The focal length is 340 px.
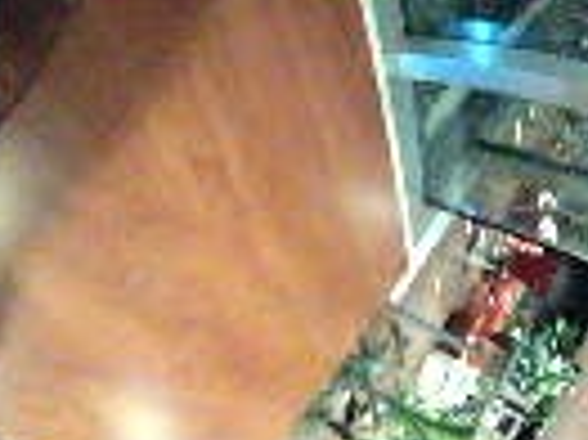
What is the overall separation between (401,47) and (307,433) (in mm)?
1343

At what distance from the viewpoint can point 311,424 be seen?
1.13 meters

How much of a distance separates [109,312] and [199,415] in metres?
0.22

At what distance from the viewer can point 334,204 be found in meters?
0.48

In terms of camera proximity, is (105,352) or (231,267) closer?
(105,352)

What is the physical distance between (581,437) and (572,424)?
29.5 cm

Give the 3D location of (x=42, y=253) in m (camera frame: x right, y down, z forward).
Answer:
(-0.201, 0.022, 0.236)

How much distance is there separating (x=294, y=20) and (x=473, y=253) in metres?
3.90

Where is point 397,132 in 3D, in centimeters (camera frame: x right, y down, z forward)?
(32.2, -28.4, 102.9)

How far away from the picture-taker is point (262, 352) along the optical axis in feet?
1.54

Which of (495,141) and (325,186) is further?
(495,141)

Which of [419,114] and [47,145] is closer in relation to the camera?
[47,145]

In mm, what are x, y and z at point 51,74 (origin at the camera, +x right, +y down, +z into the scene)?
(-174, -106, 204)

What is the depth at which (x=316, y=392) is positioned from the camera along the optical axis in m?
0.63

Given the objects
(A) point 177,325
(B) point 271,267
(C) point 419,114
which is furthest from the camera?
(C) point 419,114

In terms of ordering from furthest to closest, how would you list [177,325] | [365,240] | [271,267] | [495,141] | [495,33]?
[495,141]
[495,33]
[365,240]
[271,267]
[177,325]

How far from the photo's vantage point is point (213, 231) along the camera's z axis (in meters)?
0.35

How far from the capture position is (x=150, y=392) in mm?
346

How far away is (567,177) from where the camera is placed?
78.1 centimetres

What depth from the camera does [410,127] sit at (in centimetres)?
108.0

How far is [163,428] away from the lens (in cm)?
37.2

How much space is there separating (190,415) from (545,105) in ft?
3.26

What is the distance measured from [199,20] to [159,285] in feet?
0.80
